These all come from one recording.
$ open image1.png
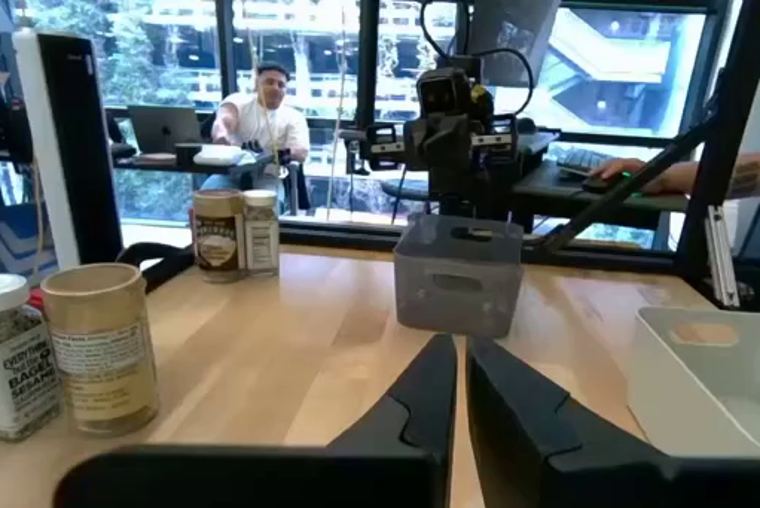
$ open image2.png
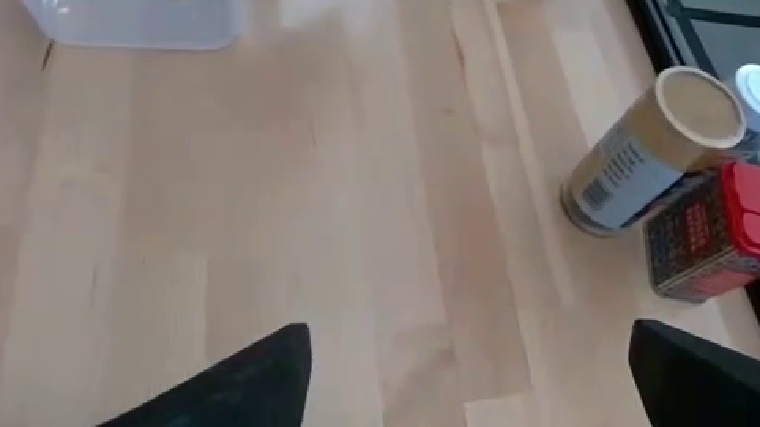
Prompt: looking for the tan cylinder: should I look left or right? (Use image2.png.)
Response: right

